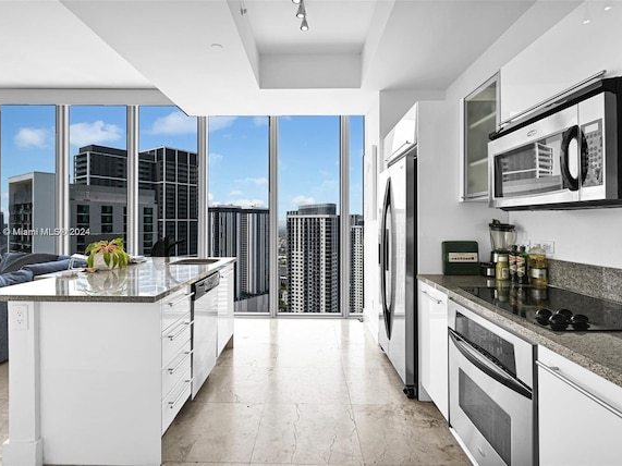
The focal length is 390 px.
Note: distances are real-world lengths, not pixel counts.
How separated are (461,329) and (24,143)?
6101 mm

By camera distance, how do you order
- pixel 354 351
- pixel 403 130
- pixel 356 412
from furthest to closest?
pixel 354 351 > pixel 403 130 > pixel 356 412

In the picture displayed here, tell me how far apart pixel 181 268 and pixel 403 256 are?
1698 millimetres

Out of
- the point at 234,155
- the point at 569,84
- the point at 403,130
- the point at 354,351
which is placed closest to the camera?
the point at 569,84

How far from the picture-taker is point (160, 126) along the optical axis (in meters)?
5.38

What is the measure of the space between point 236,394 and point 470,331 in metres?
1.76

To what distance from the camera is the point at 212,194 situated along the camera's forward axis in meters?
5.40

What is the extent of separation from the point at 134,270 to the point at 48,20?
256 centimetres

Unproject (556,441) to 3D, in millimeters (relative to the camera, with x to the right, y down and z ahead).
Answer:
(762, 649, 1231)

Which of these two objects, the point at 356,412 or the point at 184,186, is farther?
the point at 184,186

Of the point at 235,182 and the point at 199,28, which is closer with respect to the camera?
the point at 199,28

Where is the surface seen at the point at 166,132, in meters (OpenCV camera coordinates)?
(-2.03, -1.41, 5.39)

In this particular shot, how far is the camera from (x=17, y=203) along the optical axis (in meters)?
5.34

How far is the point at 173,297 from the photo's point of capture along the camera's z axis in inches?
86.0

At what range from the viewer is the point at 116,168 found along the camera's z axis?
17.8 feet

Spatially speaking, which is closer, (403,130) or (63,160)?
(403,130)

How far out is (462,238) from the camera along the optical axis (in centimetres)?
279

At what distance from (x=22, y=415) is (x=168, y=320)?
807 millimetres

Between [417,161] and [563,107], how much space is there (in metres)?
1.19

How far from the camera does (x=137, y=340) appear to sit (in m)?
1.92

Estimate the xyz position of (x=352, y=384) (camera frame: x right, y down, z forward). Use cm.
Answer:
(32, 118, 303)

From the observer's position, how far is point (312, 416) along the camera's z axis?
2.51 meters

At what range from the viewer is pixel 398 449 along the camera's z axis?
2.16 m
